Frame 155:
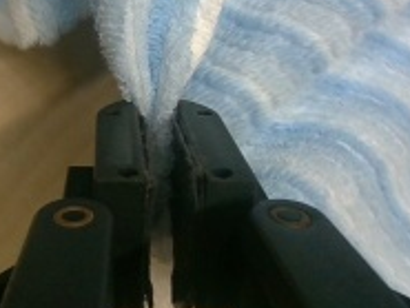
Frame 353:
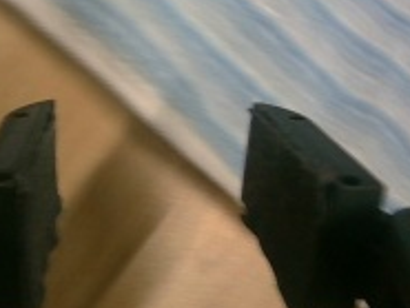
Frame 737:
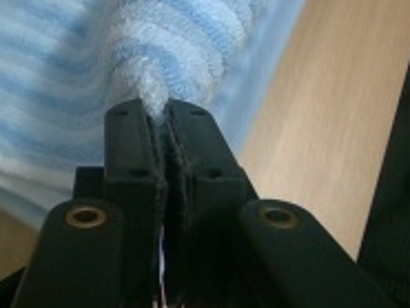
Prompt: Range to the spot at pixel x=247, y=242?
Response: About 7.4 centimetres.

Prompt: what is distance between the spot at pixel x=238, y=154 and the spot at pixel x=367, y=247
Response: About 9.2 centimetres.

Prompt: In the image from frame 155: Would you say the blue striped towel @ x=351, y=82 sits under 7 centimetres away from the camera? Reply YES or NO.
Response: NO.

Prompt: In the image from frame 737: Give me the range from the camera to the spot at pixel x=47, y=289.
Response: About 5.8 centimetres.

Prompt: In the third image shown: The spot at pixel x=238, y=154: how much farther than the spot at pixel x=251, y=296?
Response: About 13.9 centimetres.

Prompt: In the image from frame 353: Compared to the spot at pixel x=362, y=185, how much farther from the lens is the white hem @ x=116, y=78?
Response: About 6.1 centimetres.

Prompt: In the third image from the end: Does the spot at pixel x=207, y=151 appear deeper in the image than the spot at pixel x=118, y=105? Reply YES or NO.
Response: NO.

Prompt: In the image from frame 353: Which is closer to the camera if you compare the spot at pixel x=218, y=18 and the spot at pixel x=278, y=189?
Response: The spot at pixel x=278, y=189.

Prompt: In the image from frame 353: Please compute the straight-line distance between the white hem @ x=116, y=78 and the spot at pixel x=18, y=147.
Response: About 6.4 centimetres.

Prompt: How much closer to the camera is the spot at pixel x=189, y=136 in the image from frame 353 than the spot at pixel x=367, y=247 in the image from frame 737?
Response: 11.8 centimetres.

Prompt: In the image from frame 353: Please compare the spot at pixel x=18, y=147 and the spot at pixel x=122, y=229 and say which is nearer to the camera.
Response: The spot at pixel x=18, y=147.

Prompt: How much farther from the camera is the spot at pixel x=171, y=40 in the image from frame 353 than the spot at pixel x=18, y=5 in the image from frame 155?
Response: 2.5 centimetres.

